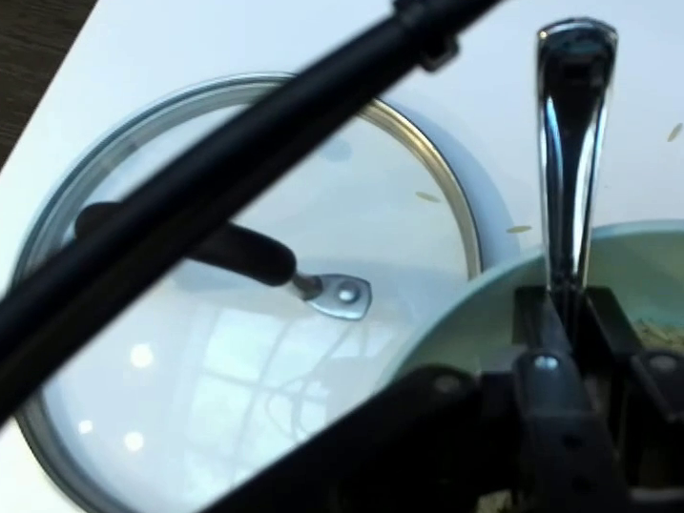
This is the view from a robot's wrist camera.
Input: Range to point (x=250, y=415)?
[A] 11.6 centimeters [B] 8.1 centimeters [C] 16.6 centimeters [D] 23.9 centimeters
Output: [D] 23.9 centimeters
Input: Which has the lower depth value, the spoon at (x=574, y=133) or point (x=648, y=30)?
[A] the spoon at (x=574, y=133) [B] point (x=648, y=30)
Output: [A] the spoon at (x=574, y=133)
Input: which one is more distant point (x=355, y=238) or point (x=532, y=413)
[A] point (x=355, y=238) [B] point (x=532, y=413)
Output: [A] point (x=355, y=238)
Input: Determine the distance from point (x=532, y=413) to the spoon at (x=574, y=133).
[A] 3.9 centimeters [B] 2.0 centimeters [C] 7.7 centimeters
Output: [C] 7.7 centimeters
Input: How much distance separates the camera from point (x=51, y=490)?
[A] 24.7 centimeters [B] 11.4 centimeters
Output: [A] 24.7 centimeters
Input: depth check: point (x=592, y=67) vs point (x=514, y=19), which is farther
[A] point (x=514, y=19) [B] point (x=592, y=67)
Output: [A] point (x=514, y=19)
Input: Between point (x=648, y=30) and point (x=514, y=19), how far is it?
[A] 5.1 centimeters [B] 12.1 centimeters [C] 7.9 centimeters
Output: [A] 5.1 centimeters
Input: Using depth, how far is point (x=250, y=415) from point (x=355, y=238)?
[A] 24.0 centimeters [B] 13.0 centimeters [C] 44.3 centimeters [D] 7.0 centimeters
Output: [D] 7.0 centimeters
